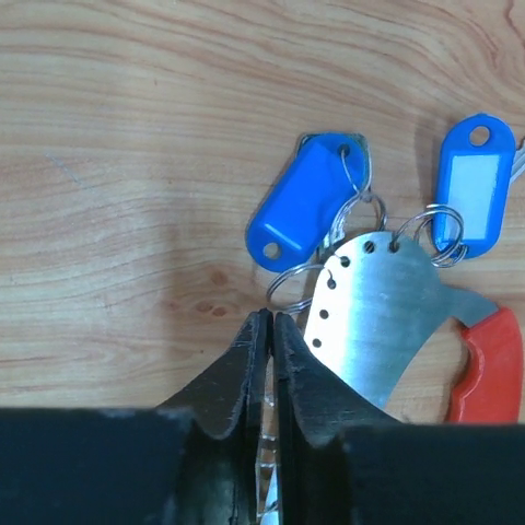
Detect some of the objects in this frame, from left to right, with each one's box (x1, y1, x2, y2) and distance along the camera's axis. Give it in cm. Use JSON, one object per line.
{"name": "blue key tag", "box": [246, 133, 369, 272], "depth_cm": 14.8}
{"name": "metal key holder", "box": [268, 206, 524, 422], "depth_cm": 15.8}
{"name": "metal key ring", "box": [329, 190, 388, 240], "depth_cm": 15.3}
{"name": "metal key ring", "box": [392, 205, 467, 268], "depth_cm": 16.2}
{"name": "blue key tag", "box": [432, 114, 516, 258], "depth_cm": 15.1}

